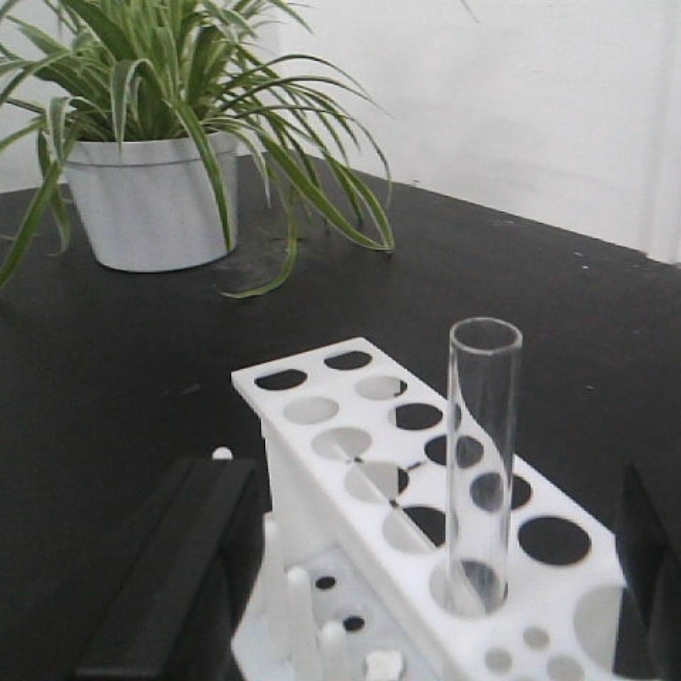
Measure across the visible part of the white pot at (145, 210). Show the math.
Physical span ≈ 12.7 cm
Edge pixels: (128, 142), (161, 270)
Apparent span = √((161 − 128)² + (270 − 142)²) = 132 px
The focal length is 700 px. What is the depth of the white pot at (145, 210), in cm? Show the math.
Depth = focal length × physical span / apparent span = 700 × 12.7 / 132 = 67.3 cm
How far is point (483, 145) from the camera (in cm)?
89.3
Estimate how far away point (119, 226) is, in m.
0.667
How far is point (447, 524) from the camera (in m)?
0.206
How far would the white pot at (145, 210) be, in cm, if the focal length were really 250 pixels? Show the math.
Depth = focal length × physical span / apparent span = 250 × 12.7 / 132 = 24.1 cm
